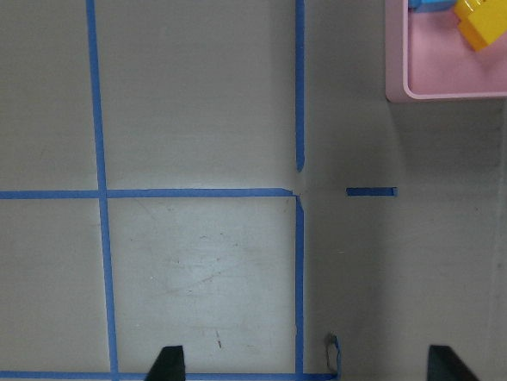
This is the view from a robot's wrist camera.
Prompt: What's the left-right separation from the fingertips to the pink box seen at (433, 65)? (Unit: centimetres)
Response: right 16.4

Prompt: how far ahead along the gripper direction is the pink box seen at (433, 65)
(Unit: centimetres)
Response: 32.2

